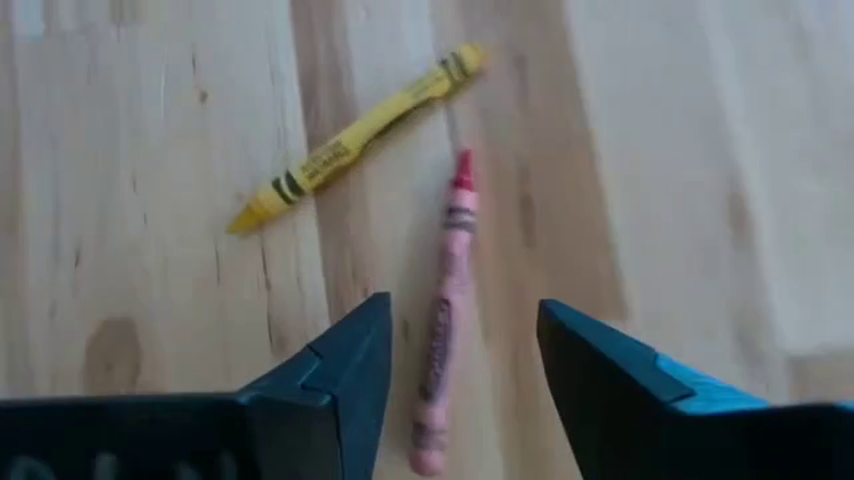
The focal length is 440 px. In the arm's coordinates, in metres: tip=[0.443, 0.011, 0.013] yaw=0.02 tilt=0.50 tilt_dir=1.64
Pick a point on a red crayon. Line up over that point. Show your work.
Red crayon: pixel (446, 320)
Going straight down, the gripper lands at: (472, 312)
Offset right in the picture: about -0.007 m
Offset up in the picture: about -0.002 m
Picture right, in the arm's axes = (cos(yaw), sin(yaw)) = (cos(0.02), sin(0.02)) = (1.000, 0.020)
Picture up, in the arm's axes = (-sin(yaw), cos(yaw)) = (-0.020, 1.000)
Move = offset right * picture right + offset up * picture up = -0.007 * (1.000, 0.020) + (-0.002) * (-0.020, 1.000) = (-0.007, -0.002) m
New position = tip + move = (0.443, 0.011) + (-0.007, -0.002) = (0.436, 0.009) m
Length of the move = sqrt((-0.007)^2 + (-0.002)^2) = 0.007 m
Already lined up (within 0.02 m)? 0.007 < 0.02, so yes
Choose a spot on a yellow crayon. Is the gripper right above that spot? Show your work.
Yellow crayon: pixel (355, 139)
Going straight down, the gripper lands at: (472, 312)
Offset right in the picture: about -0.034 m
Offset up in the picture: about 0.052 m
Picture right, in the arm's axes = (cos(yaw), sin(yaw)) = (cos(0.02), sin(0.02)) = (1.000, 0.020)
Picture up, in the arm's axes = (-sin(yaw), cos(yaw)) = (-0.020, 1.000)
Move = offset right * picture right + offset up * picture up = -0.034 * (1.000, 0.020) + 0.052 * (-0.020, 1.000) = (-0.035, 0.051) m
New position = tip + move = (0.443, 0.011) + (-0.035, 0.051) = (0.408, 0.062) m
Length of the move = sqrt((-0.035)^2 + 0.051^2) = 0.062 m
Lined up (within 0.02 m)? 0.062 >= 0.02, so no
